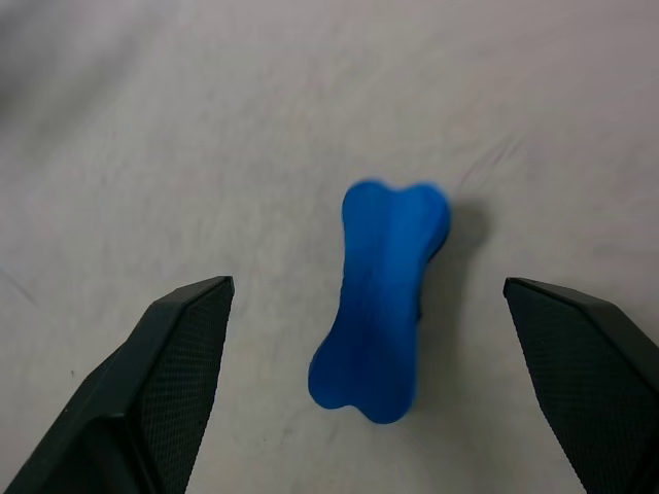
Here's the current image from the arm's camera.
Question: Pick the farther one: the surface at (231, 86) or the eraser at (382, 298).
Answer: Looks like the surface at (231, 86).

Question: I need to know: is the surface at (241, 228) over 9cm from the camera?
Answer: Yes

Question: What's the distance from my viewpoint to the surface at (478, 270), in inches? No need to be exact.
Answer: 5in.

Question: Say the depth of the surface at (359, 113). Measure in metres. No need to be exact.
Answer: Somewhere near 0.17m.

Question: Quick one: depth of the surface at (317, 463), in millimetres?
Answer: 137mm from the camera.

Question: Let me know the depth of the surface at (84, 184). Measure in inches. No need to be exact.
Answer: Somewhere near 9in.

